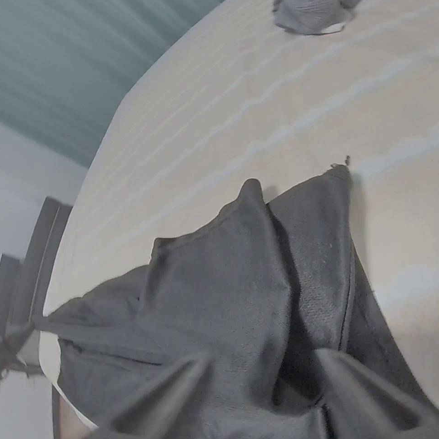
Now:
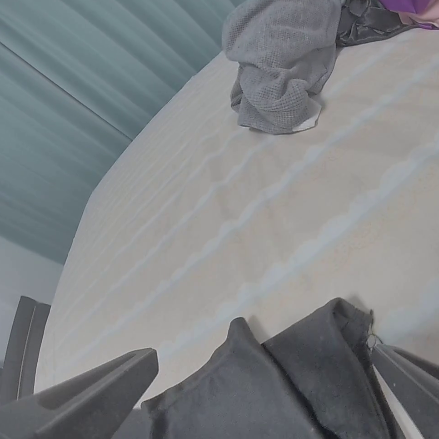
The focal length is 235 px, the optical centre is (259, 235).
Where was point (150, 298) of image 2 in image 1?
[172, 165]
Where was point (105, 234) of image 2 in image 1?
[137, 126]
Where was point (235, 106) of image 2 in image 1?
[275, 11]
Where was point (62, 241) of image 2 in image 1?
[92, 144]
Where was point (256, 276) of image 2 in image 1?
[264, 136]
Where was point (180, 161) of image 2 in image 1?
[217, 59]
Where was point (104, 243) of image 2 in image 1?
[135, 134]
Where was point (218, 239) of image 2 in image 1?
[239, 113]
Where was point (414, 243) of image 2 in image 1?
[395, 113]
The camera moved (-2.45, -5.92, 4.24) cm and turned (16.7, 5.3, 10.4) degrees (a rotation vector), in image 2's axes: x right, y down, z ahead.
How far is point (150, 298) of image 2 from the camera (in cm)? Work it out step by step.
Same point in image 1: (172, 165)
Lens distortion: too large to triangulate
Estimated depth ≈ 27.5 cm
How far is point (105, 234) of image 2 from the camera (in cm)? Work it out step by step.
Same point in image 1: (137, 126)
Lens distortion: too large to triangulate
Estimated depth ≈ 56.6 cm
